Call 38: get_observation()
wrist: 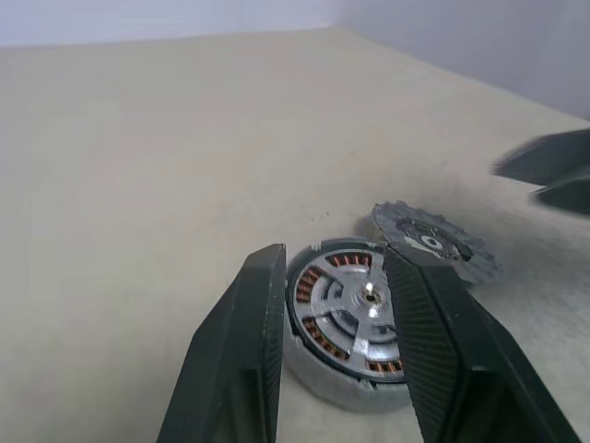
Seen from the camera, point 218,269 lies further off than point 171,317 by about 1.1 in.
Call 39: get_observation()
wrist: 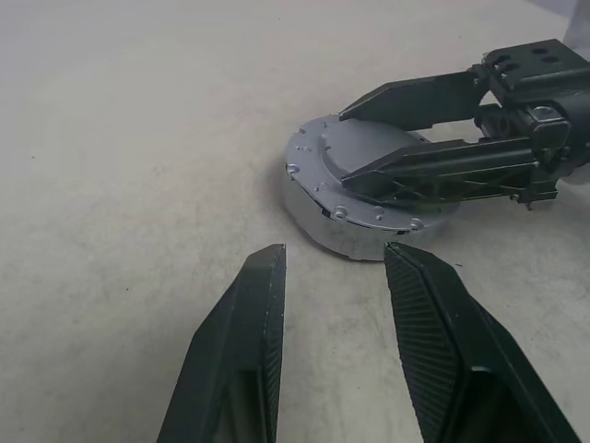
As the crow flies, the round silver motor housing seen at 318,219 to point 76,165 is 5.2 in.
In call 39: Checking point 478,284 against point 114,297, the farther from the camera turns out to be point 478,284.
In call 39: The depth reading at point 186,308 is 5.6 in.
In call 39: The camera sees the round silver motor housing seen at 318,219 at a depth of 6.4 in.
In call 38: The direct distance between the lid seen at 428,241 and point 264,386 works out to 7.0 in.
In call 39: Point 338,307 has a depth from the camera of 6.0 in.
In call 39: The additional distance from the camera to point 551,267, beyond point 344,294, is 1.1 in.
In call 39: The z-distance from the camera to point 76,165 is 7.5 in.
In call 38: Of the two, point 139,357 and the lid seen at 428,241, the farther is the lid seen at 428,241.
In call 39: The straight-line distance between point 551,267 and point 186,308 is 7.1 in.
